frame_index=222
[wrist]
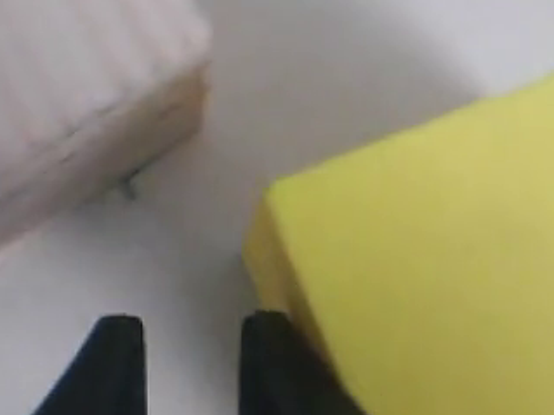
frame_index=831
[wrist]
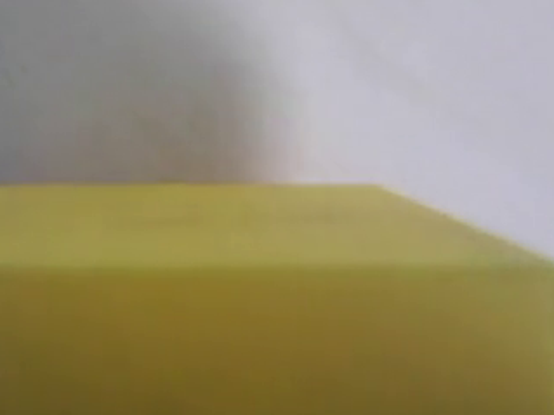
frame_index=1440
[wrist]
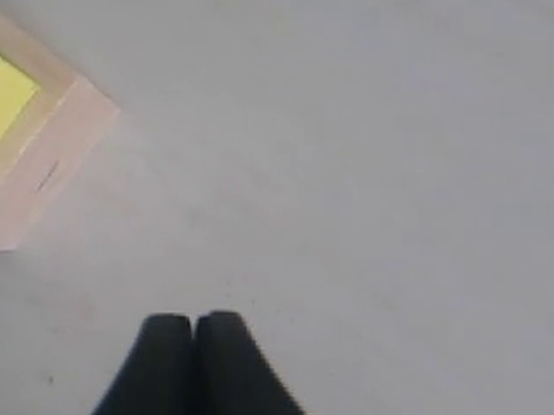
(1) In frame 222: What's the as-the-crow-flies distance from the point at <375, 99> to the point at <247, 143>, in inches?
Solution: 1
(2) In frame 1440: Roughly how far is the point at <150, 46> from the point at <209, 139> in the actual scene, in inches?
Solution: 2
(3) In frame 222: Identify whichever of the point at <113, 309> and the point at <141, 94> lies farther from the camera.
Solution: point at <113, 309>
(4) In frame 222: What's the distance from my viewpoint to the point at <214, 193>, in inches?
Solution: 7
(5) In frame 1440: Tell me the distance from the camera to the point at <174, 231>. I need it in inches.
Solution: 15
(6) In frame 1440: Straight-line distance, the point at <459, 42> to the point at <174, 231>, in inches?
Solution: 6
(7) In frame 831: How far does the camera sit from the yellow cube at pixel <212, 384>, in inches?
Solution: 3
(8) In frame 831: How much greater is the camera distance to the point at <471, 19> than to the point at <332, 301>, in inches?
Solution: 3
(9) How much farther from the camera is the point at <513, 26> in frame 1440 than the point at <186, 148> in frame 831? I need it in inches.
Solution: 9
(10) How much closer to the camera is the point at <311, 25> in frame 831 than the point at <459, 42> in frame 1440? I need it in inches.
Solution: 9
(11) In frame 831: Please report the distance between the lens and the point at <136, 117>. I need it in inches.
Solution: 6
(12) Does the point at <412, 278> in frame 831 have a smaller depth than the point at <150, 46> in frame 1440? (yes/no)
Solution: yes
